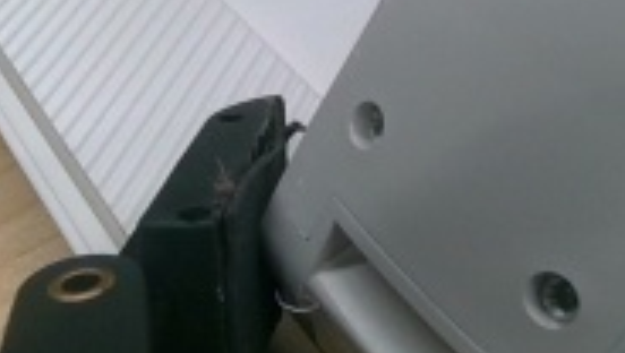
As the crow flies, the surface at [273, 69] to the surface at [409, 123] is 62 millimetres.
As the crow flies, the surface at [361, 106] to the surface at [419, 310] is 21 millimetres.
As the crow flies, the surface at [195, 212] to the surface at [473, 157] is 30 millimetres.
